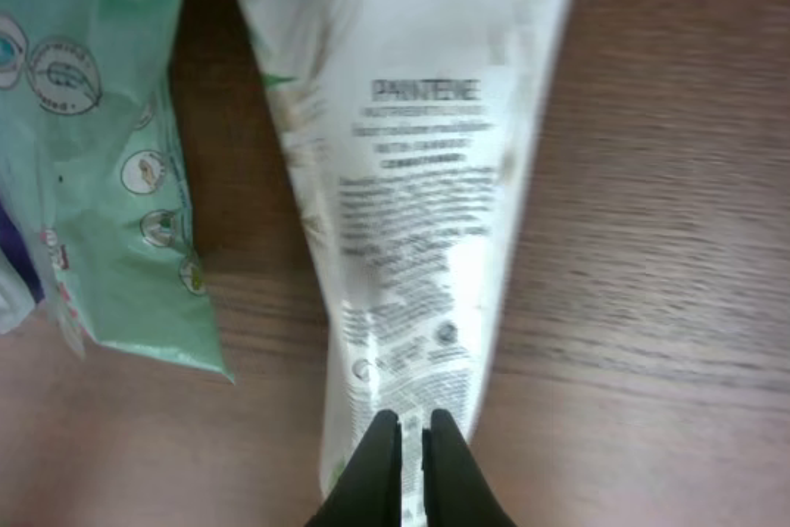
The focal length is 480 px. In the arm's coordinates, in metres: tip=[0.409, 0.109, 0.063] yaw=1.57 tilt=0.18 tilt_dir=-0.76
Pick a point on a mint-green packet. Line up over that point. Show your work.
Mint-green packet: at (55, 62)
Spot straight below the gripper: (428, 292)
Error right in the image ~ -0.073 m
Error up in the image ~ 0.064 m
Image right, in the arm's axes = (cos(yaw), sin(yaw)) = (cos(1.57), sin(1.57)) = (0.001, 1.000)
Image up, in the arm's axes = (-sin(yaw), cos(yaw)) = (-1.000, 0.001)
Move = error right * image right + error up * image up = -0.073 * (0.001, 1.000) + 0.064 * (-1.000, 0.001) = (-0.064, -0.073) m
New position = tip + move = (0.409, 0.109) + (-0.064, -0.073) = (0.345, 0.036) m
Distance to move = sqrt((-0.064)**2 + (-0.073)**2) = 0.097 m
Lined up before moving (within 0.02 m)? 0.097 >= 0.02, so no
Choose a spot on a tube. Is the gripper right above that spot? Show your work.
Tube: at (408, 78)
Spot straight below the gripper: (428, 292)
Error right in the image ~ -0.006 m
Error up in the image ~ 0.057 m
Image right, in the arm's axes = (cos(yaw), sin(yaw)) = (cos(1.57), sin(1.57)) = (0.001, 1.000)
Image up, in the arm's axes = (-sin(yaw), cos(yaw)) = (-1.000, 0.001)
Move = error right * image right + error up * image up = -0.006 * (0.001, 1.000) + 0.057 * (-1.000, 0.001) = (-0.057, -0.006) m
New position = tip + move = (0.409, 0.109) + (-0.057, -0.006) = (0.352, 0.103) m
Distance to move = sqrt((-0.057)**2 + (-0.006)**2) = 0.057 m
Lined up (within 0.02 m)? 0.057 >= 0.02, so no
